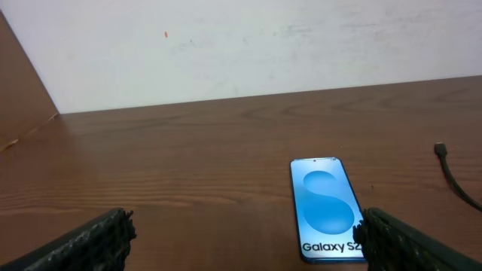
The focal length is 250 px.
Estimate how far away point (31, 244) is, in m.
0.30
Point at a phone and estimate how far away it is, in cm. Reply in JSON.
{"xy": [327, 207], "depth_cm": 28.9}
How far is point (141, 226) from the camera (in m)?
0.30
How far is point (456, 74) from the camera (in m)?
0.58
